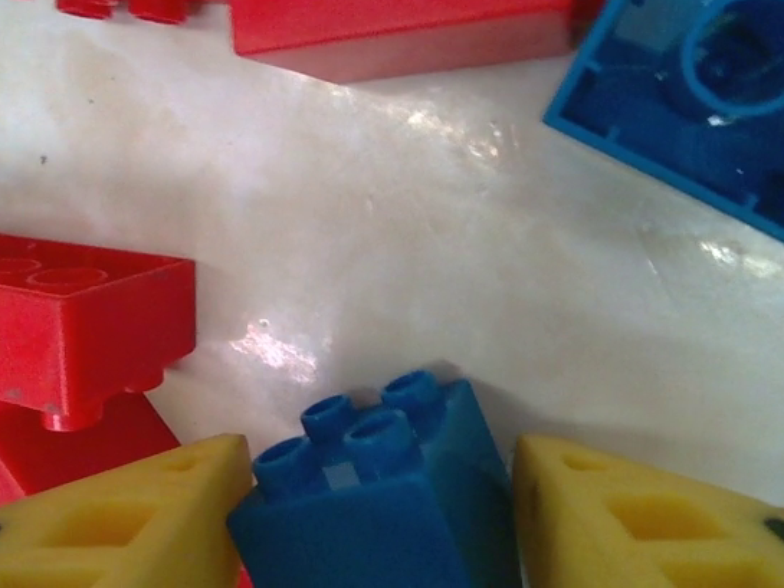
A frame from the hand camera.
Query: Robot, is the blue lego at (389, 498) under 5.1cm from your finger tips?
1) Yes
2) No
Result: 1
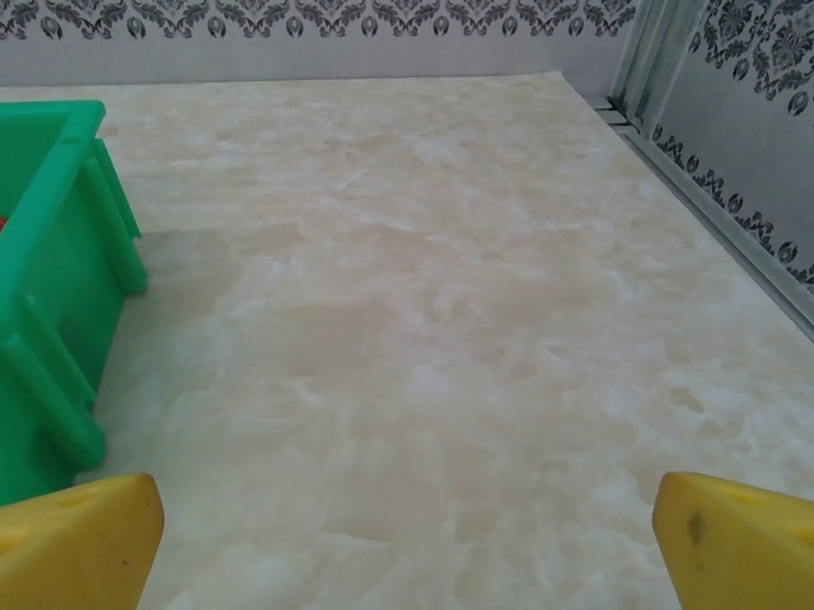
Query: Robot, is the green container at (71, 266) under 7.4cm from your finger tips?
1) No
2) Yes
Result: 1
